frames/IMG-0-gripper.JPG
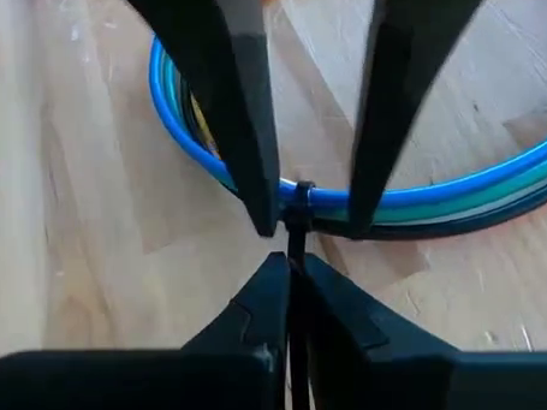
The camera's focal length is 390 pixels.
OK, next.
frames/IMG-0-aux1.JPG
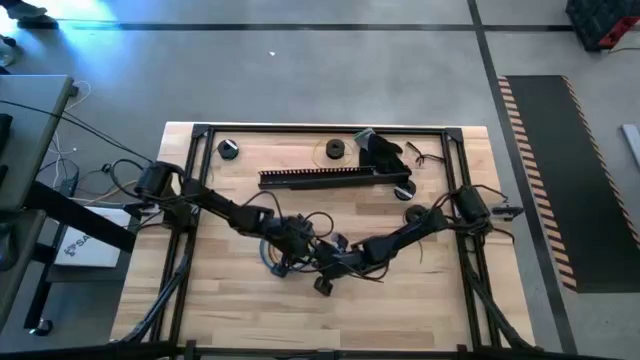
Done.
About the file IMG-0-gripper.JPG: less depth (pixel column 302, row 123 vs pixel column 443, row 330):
pixel column 443, row 330
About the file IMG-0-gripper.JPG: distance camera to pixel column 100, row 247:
14.5 cm
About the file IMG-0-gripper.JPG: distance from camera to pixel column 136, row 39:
18.3 cm
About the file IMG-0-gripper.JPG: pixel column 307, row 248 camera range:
13.0 cm
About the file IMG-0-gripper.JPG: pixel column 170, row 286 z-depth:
13.4 cm
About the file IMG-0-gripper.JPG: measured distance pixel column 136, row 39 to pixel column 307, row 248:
13.3 cm
